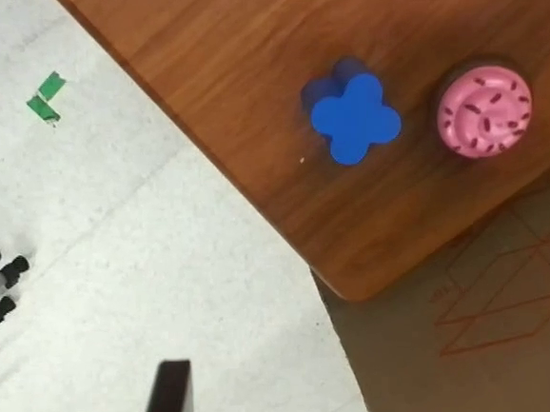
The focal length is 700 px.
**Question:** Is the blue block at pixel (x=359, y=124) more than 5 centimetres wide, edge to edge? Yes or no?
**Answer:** no

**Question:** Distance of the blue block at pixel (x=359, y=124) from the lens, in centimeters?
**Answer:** approximately 32.5 centimetres

